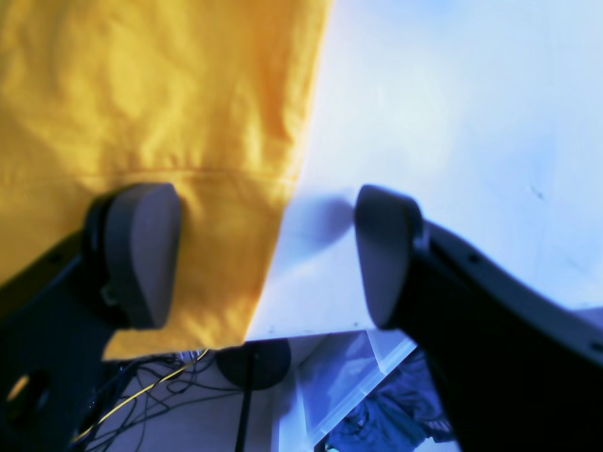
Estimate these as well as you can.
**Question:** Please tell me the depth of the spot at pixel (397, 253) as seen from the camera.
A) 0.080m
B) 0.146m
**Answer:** A

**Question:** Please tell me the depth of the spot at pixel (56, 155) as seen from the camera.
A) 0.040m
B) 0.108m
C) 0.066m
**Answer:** B

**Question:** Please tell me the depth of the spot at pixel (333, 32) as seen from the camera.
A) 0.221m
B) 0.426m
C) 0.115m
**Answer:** C

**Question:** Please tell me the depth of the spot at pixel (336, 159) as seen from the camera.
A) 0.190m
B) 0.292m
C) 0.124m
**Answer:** C

